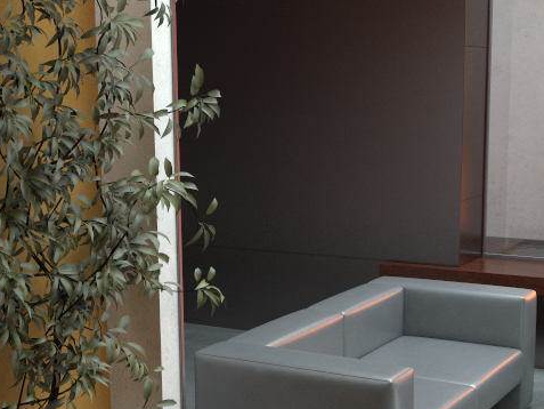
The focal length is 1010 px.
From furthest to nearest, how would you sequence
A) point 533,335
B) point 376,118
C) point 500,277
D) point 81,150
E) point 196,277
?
1. point 376,118
2. point 500,277
3. point 533,335
4. point 196,277
5. point 81,150

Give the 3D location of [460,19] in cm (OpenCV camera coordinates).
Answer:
(116, -113, 632)

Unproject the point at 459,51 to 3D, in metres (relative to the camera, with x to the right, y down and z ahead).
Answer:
(1.16, -0.94, 6.34)

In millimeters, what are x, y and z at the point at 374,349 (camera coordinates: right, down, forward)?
(541, 760, 5293)

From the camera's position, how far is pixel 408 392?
3901 mm

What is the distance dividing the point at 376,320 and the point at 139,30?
90.7 inches

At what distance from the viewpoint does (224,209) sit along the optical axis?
7.33 m

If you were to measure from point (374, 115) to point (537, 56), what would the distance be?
3.61ft

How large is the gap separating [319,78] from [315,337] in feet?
8.55

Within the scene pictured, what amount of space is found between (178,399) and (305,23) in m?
3.64

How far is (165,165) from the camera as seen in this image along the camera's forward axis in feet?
11.6

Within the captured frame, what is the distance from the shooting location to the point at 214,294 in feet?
11.7

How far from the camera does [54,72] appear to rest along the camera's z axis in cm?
320

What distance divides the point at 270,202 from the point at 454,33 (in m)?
1.73

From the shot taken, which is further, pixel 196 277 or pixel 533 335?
pixel 533 335

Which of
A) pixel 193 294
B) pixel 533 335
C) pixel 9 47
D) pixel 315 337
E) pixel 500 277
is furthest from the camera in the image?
pixel 193 294

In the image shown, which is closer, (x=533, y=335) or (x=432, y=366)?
(x=432, y=366)

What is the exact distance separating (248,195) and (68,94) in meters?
3.67

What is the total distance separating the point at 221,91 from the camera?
724cm

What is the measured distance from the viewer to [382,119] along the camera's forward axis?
6.64 metres

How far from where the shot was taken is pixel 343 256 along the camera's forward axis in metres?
6.88

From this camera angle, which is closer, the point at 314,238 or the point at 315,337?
the point at 315,337

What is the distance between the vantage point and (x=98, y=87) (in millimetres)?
3734
